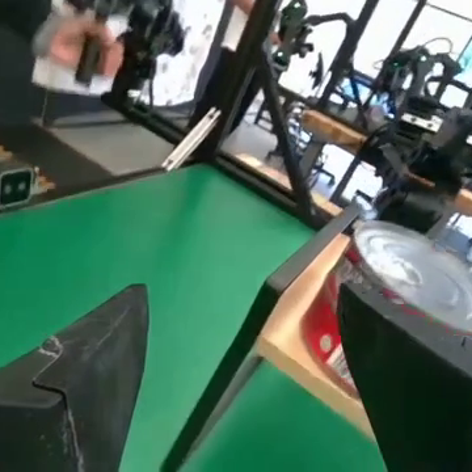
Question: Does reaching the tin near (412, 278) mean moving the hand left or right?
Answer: right

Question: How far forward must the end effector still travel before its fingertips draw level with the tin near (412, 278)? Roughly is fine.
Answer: about 12 cm

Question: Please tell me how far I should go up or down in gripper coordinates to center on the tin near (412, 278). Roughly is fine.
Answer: 5 cm down

